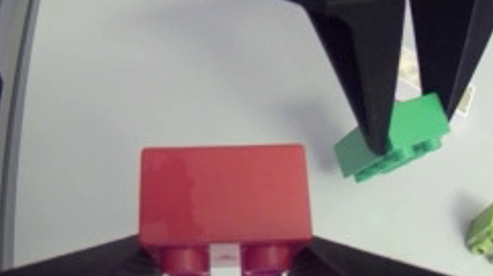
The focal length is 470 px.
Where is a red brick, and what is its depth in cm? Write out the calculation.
Pixel: (223, 209)
Edge pixels: (139, 217), (309, 212)
Size in the image = sqrt((309 - 139)^2 + (217 - 212)^2) = 170 px
Real size ≈ 3.3 cm
Depth = focal length * real size / size in the image = 470 * 3.3 / 170 = 9.1 cm
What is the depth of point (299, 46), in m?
0.331
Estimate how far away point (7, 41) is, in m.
0.267
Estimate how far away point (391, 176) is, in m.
0.273
